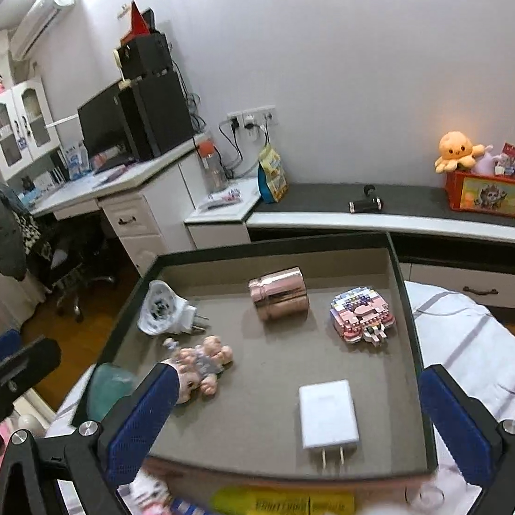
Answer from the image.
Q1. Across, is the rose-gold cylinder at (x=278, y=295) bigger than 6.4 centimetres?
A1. no

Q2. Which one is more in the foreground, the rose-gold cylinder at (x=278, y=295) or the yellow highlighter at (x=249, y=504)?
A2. The yellow highlighter is nearer the lens.

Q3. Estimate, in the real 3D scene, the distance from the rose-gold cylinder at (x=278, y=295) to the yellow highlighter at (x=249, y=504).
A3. That's roughly 18.4 centimetres.

